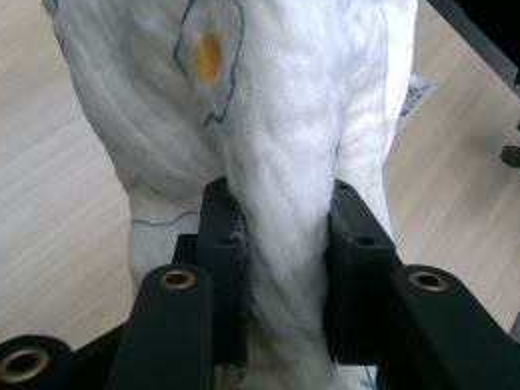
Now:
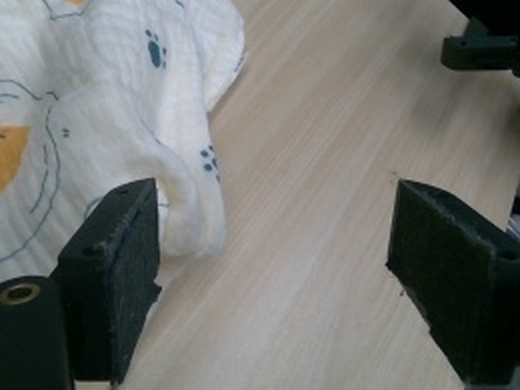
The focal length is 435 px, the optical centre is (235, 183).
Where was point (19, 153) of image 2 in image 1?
hidden
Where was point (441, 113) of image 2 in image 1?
[490, 193]
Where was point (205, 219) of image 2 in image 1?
hidden
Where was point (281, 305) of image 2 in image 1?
hidden
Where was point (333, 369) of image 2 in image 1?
hidden
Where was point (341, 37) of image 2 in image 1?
[418, 133]
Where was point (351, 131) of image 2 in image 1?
[419, 210]
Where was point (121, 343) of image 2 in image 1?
on the gripper
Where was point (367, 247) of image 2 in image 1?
hidden
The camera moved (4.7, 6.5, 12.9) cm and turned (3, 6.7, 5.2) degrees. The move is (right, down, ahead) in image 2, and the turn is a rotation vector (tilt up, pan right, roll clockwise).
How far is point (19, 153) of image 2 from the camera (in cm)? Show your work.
Match in image 1: hidden, so can't triangulate
Depth by eye ≈ 15.0 cm
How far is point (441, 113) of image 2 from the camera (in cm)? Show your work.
Match in image 1: (490, 193)
Lens distortion: small
Corrected for the turn = (490, 193) rotated by (-3, -6.7, -5.2) degrees = (427, 195)
Disparity in y = 195 - 113 = 82 px
Pixels from centre = 195 - 183 = 12 px
Depth = (focal length * move down - pixels from centre * move ahead) / disparity = (435 * 6.5 - 12 * 12.9) / 82 = (2827.5 - 154.8) / 82 = 2672.7 / 82 = 32.6 cm
